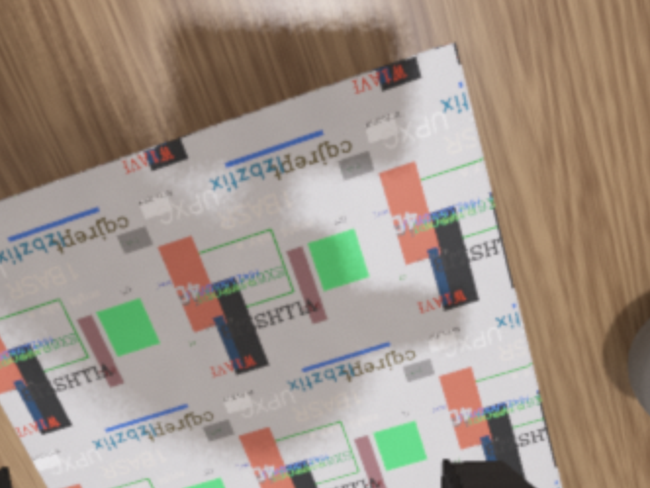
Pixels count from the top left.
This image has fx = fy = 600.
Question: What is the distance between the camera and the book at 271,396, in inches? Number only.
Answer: 6.7

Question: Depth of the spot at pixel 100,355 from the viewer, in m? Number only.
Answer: 0.164

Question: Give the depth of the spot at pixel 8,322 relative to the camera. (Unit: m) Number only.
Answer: 0.160

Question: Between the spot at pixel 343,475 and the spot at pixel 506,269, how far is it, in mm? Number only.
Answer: 78

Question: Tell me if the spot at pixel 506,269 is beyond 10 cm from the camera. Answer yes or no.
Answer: yes

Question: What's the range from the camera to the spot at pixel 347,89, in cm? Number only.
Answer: 14.8

